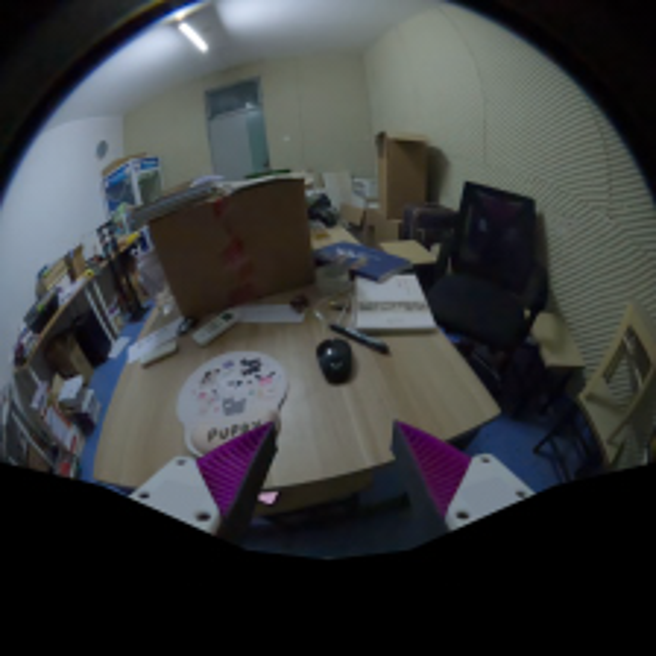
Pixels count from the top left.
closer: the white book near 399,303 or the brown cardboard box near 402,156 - The white book.
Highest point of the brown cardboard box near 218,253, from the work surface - 12 inches.
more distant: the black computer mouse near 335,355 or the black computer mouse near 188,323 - The black computer mouse near 188,323.
